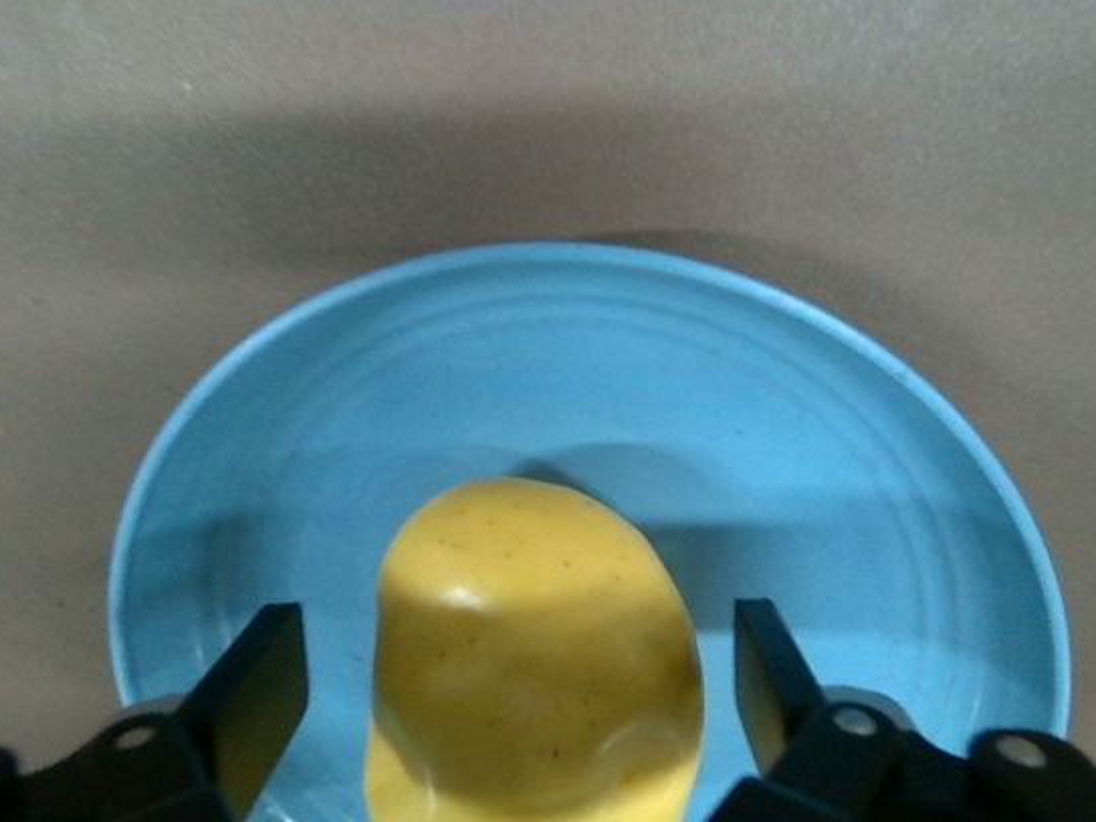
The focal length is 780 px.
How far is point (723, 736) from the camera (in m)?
0.19
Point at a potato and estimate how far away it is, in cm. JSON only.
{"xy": [533, 651], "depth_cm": 14.4}
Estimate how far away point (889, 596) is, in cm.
17.5
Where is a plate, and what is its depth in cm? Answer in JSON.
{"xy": [830, 439], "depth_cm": 16.7}
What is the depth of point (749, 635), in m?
0.14
